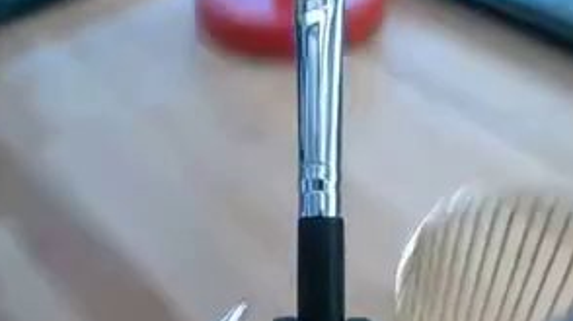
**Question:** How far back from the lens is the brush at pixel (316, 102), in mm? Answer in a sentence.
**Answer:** The camera sees the brush at pixel (316, 102) at a depth of 107 mm.

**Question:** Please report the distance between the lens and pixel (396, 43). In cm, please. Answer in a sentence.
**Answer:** In this image, the depth of pixel (396, 43) is roughly 47.6 cm.

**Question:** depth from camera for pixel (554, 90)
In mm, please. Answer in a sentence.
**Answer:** The depth of pixel (554, 90) is 422 mm.

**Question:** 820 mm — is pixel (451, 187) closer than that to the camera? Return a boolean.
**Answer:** True

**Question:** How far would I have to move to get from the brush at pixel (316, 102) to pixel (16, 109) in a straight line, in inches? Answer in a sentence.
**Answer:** The brush at pixel (316, 102) and pixel (16, 109) sit about 15.3 in from each other.

